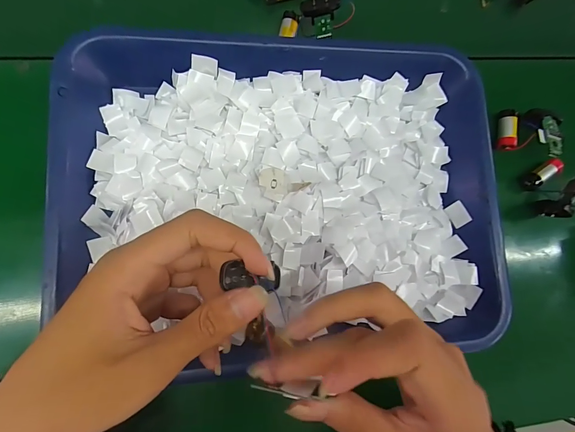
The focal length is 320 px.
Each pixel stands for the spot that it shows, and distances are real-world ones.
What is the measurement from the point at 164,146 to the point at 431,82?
239 mm

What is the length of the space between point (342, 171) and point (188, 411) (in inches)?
9.51

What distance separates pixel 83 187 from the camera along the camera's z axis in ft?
0.745

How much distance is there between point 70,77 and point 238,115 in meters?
0.119

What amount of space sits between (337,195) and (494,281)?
0.474 feet

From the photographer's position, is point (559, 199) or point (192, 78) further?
point (559, 199)

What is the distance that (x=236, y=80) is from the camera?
25.9 cm

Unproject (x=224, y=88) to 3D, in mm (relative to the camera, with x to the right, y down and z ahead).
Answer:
(-51, -104, 260)

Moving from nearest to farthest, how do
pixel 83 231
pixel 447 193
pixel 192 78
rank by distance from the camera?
1. pixel 83 231
2. pixel 192 78
3. pixel 447 193

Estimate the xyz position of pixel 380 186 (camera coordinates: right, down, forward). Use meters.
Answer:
(0.078, -0.025, 0.269)

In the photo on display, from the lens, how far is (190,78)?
0.830 ft

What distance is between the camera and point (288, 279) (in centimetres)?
24.9

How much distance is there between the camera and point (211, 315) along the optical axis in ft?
0.499

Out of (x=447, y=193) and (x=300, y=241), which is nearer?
(x=300, y=241)

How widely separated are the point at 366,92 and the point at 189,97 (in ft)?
0.496

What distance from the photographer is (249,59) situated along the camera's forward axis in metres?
0.252

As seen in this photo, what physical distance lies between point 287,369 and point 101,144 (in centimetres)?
20.8

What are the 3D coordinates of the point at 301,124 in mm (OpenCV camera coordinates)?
(12, -76, 264)

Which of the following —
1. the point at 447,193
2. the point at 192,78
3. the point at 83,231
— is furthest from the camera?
the point at 447,193

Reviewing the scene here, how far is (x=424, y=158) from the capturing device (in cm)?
27.9

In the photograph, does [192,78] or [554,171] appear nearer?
[192,78]

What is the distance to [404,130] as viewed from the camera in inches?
11.00

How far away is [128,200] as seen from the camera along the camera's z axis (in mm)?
234
